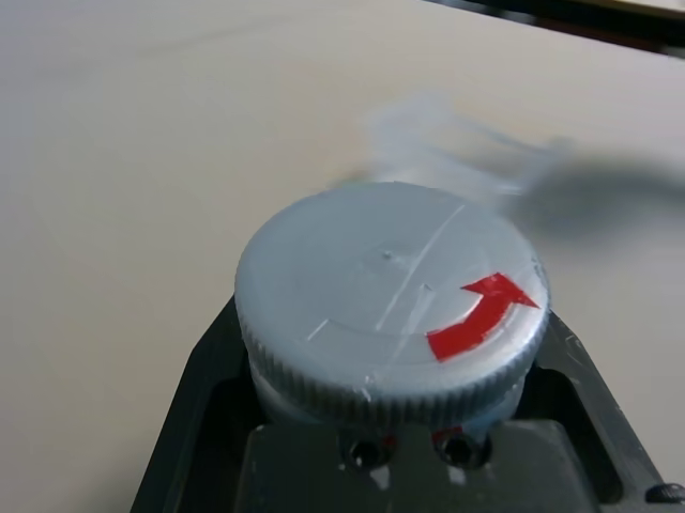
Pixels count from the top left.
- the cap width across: 6 cm
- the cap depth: 7 cm
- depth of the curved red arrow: 7 cm
